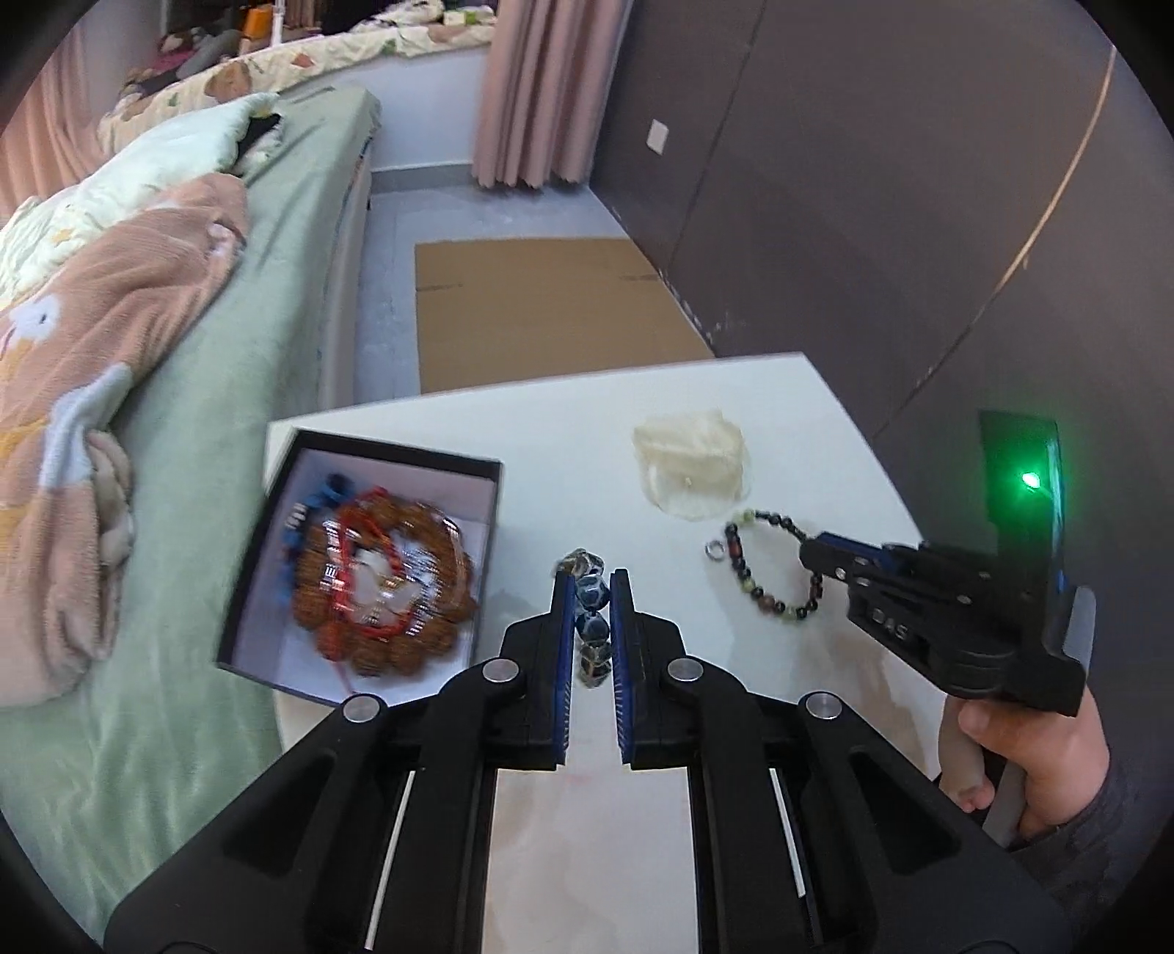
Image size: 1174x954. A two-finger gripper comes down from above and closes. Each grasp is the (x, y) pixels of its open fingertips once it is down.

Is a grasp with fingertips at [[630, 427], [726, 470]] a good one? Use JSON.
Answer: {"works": false, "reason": "finger_hits_object"}

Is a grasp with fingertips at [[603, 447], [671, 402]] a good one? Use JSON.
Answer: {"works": false, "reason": "slips"}

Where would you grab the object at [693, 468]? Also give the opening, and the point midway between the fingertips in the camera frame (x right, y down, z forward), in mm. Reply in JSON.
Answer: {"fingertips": [[668, 409], [693, 502]], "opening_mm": 72, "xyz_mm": [60, -12, 283]}

